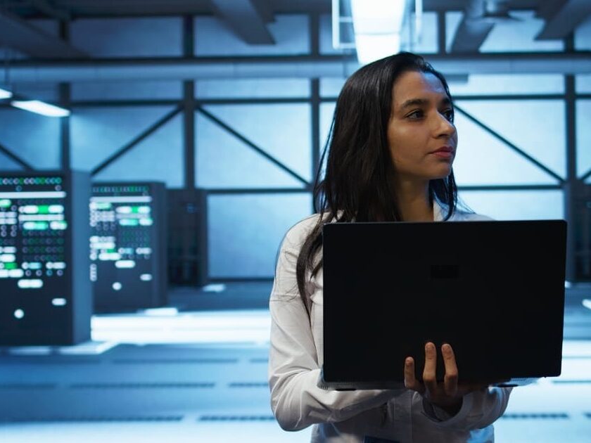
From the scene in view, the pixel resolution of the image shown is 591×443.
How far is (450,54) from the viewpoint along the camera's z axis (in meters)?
13.8

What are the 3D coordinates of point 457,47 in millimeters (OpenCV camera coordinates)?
(2906, -3120, 15334)

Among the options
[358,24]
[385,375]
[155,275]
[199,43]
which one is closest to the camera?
[385,375]

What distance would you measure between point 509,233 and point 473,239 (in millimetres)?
62

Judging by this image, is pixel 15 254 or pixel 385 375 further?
pixel 15 254

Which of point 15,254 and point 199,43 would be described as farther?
point 199,43

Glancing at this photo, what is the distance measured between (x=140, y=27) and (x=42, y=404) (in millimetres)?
11583

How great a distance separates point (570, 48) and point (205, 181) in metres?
7.22

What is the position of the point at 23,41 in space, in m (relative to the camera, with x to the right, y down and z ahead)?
(-4.67, -3.10, 14.72)

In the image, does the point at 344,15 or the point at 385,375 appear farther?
the point at 344,15

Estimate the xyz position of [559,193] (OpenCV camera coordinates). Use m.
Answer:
(4.85, -0.51, 15.70)

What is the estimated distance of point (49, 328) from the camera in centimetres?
828

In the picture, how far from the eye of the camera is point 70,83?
1644cm

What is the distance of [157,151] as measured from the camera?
1623cm

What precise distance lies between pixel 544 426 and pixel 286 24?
1242cm

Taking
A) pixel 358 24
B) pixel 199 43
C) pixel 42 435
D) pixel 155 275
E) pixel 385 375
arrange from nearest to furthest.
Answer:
1. pixel 385 375
2. pixel 42 435
3. pixel 358 24
4. pixel 155 275
5. pixel 199 43

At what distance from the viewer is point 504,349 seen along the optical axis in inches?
54.4

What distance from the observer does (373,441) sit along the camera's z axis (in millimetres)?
1535

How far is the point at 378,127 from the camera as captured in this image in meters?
1.60

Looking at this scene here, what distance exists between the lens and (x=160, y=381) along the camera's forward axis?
6.77 meters

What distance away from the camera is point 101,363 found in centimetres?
761

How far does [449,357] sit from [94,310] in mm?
10490

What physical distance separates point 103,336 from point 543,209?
30.7ft
